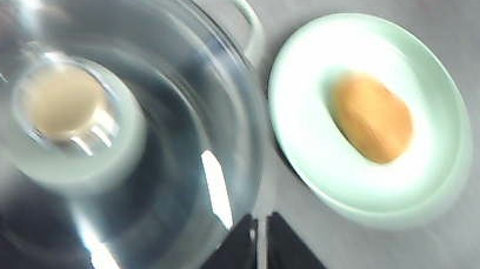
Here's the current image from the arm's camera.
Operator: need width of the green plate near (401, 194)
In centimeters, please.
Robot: 22.9 centimeters.
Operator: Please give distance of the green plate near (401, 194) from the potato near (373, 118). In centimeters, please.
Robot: 8.5 centimeters.
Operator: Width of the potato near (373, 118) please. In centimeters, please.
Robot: 6.3 centimeters.
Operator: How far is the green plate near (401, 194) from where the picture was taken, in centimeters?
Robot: 51.8 centimeters.
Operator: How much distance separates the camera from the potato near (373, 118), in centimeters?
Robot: 49.4 centimeters.
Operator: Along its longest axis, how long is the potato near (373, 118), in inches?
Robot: 3.5 inches.
